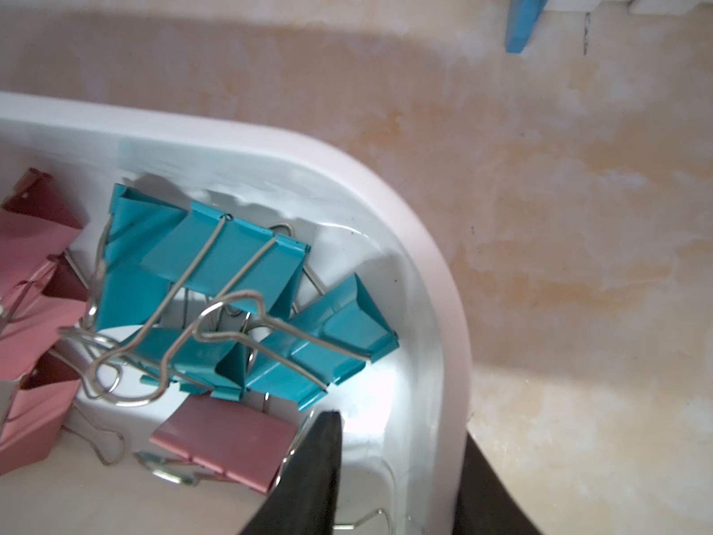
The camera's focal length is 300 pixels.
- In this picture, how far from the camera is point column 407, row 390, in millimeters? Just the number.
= 131
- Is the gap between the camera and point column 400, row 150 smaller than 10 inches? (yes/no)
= Yes
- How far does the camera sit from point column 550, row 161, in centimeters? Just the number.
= 11.7
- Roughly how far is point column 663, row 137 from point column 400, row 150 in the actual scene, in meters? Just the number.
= 0.103
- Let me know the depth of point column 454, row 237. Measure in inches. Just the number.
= 5.0
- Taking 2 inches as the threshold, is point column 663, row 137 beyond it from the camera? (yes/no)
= Yes
